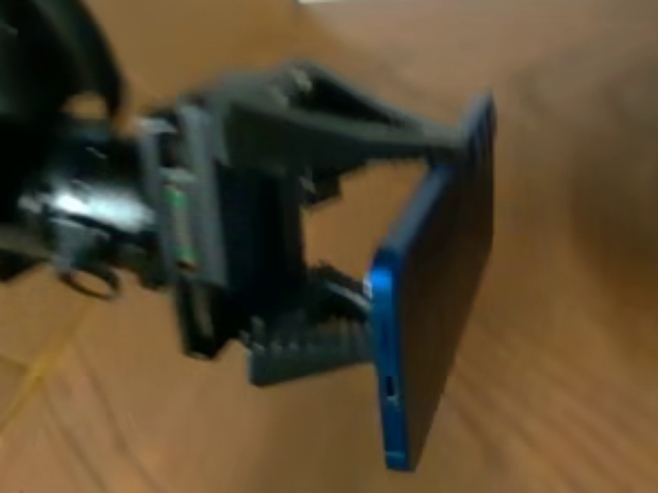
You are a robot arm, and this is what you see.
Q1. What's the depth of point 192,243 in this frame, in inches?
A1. Somewhere near 9.7in.

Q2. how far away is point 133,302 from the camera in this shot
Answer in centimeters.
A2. Point 133,302 sits about 84.8cm away.

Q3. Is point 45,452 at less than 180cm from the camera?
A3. Yes.

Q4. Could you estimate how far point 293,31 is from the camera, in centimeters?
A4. Its depth is about 93.2cm.

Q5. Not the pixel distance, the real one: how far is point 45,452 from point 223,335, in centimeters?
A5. About 62.9cm apart.

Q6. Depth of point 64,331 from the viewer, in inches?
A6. I'd say 37.4in.

